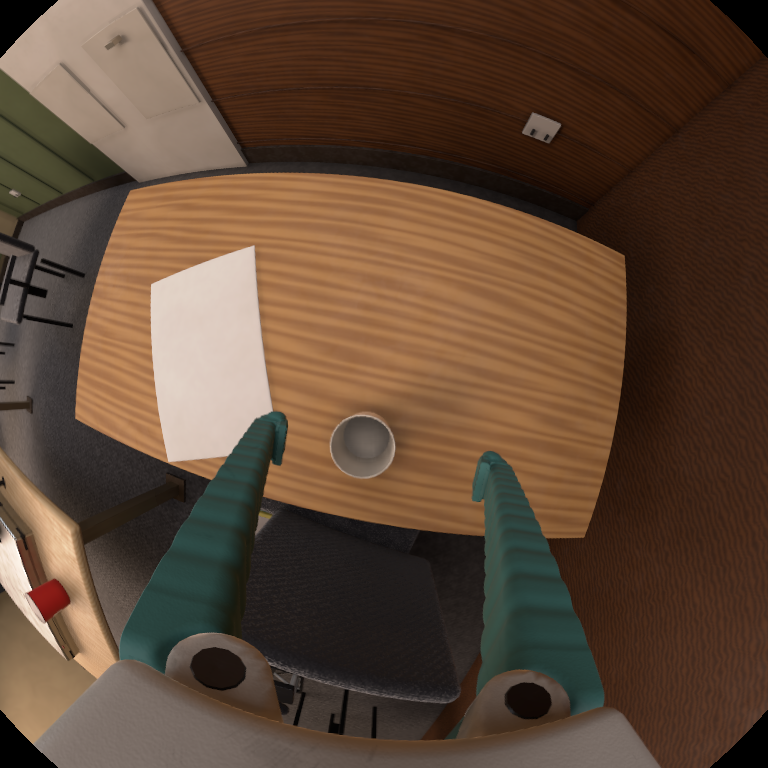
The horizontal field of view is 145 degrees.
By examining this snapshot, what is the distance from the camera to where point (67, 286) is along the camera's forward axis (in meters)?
1.281

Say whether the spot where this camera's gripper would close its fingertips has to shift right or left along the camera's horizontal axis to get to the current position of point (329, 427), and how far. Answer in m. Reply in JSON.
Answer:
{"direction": "left", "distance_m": 0.083}

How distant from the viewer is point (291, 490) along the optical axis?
0.469m

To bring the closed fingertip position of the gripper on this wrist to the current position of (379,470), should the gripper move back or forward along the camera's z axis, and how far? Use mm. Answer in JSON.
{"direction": "forward", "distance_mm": 93}

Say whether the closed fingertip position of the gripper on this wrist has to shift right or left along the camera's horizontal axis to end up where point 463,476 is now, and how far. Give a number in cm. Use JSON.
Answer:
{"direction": "right", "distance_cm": 13.2}

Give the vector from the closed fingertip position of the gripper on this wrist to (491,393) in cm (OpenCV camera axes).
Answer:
(17.6, -5.6, 17.4)

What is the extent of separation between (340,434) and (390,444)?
7.4cm

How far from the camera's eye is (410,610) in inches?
19.74

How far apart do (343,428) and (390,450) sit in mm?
82

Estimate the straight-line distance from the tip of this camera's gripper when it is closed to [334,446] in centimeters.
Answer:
12.0

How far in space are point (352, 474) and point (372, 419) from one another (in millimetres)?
107

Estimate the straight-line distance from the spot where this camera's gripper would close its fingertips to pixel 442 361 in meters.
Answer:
0.225

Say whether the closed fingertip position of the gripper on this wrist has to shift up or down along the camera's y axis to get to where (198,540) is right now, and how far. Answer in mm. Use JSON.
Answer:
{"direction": "up", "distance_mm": 27}

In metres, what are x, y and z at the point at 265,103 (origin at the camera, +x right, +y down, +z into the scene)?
(-0.512, -1.212, 0.838)

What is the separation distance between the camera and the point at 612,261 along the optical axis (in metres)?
0.468

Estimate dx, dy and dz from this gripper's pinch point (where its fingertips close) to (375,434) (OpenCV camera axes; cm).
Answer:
(-1.1, 0.7, 17.0)

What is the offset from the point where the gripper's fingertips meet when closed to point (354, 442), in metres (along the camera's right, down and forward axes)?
(-0.043, 0.020, 0.170)

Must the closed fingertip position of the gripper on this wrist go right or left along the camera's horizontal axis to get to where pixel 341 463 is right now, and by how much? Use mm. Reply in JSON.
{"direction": "left", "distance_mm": 54}

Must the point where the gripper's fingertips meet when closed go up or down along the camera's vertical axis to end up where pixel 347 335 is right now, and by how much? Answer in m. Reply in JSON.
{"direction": "up", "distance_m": 0.147}

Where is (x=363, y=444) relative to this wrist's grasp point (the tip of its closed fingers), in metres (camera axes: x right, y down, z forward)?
(-0.029, 0.023, 0.170)
